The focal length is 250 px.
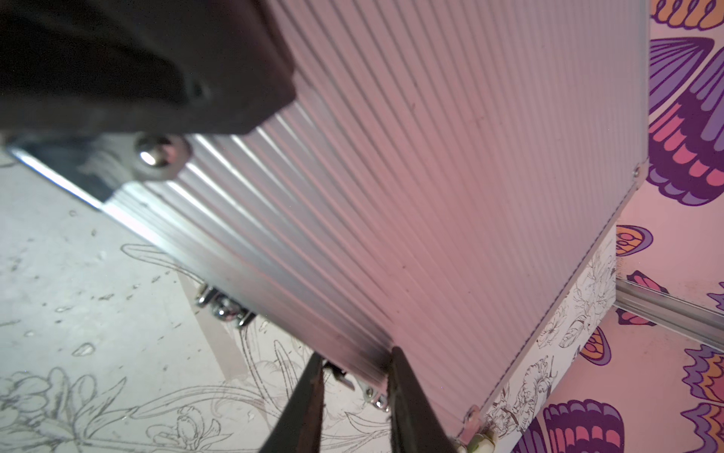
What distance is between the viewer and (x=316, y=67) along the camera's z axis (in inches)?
2.37

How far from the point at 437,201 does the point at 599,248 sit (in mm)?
392

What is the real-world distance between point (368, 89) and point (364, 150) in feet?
0.05

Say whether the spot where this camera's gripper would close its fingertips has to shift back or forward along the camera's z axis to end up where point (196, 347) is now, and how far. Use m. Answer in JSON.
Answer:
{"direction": "forward", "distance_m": 0.028}

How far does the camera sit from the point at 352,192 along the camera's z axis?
73mm

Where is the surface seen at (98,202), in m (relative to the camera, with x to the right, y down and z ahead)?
(-0.049, -0.004, 0.049)

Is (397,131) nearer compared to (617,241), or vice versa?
(397,131)

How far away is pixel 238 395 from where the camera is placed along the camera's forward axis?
0.460 ft

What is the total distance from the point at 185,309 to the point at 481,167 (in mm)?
139

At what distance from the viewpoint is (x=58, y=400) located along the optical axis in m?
0.10

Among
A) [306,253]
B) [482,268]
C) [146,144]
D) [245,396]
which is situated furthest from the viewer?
[245,396]

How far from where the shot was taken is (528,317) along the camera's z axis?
0.14 m

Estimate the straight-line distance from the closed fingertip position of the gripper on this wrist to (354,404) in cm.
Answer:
11.8

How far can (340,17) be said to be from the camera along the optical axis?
5.9 cm

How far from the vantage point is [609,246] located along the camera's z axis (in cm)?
35.4

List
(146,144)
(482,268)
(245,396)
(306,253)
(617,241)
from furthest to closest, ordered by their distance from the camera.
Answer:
(617,241) > (245,396) > (482,268) > (306,253) > (146,144)

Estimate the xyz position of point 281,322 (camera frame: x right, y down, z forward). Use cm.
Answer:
(-2.1, 2.6, 7.1)

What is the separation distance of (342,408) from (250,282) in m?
0.16

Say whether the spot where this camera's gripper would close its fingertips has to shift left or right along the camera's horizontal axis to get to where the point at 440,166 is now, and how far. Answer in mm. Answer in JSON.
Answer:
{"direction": "right", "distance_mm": 28}

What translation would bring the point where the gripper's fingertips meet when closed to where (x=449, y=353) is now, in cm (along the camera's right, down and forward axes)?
(4.1, 0.4, 1.9)

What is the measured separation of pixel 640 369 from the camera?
0.39 meters

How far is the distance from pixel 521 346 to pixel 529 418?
0.34 metres

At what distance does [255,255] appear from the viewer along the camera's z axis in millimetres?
65

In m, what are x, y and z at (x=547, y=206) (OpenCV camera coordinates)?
(0.094, -0.007, 0.125)

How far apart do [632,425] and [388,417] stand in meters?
0.53

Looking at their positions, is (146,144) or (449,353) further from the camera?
(449,353)

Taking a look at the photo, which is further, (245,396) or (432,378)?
(245,396)
